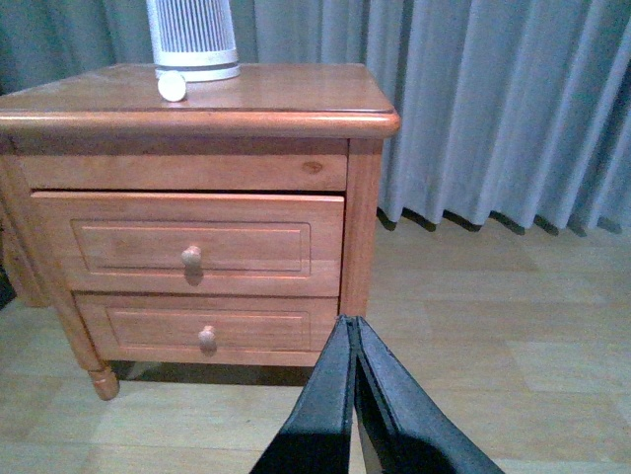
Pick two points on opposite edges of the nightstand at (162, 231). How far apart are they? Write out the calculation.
True span ≈ 48.5 cm
Endpoints: (11, 232), (373, 230)
Span in pixels = √((373 − 11)² + (232 − 230)²) = 362 px
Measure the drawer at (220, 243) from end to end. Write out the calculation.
True span ≈ 38.6 cm
Endpoints: (48, 240), (340, 246)
Span in pixels = √((340 − 48)² + (246 − 240)²) = 292 px
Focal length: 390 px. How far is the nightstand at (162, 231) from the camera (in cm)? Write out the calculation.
Distance from the camera = focal length × true span ÷ span in pixels = 390 × 48.5 ÷ 362 = 52.3 cm
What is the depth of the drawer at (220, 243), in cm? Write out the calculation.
Distance from the camera = focal length × true span ÷ span in pixels = 390 × 38.6 ÷ 292 = 51.6 cm
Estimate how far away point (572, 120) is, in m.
1.038
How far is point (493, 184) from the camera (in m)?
1.116
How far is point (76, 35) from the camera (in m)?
0.878
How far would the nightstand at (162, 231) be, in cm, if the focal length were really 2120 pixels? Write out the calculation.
Distance from the camera = focal length × true span ÷ span in pixels = 2120 × 48.5 ÷ 362 = 284.0 cm
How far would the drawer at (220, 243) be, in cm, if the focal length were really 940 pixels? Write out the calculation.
Distance from the camera = focal length × true span ÷ span in pixels = 940 × 38.6 ÷ 292 = 124.3 cm
